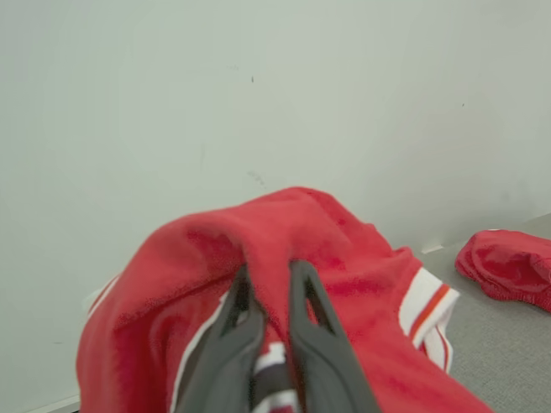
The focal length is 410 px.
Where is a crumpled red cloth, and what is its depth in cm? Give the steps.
Location: (531, 270)
Edge pixels: (526, 302), (542, 237)
Size in pixels = sqrt((542 - 526)^2 + (302 - 237)^2) = 67 px
True size: about 8.9 cm
Distance from the camera = focal length * true size / size in pixels = 410 * 8.9 / 67 = 54.5 cm
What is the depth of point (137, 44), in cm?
54.0
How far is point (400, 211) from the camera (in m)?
0.993
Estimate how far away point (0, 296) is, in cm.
58.4
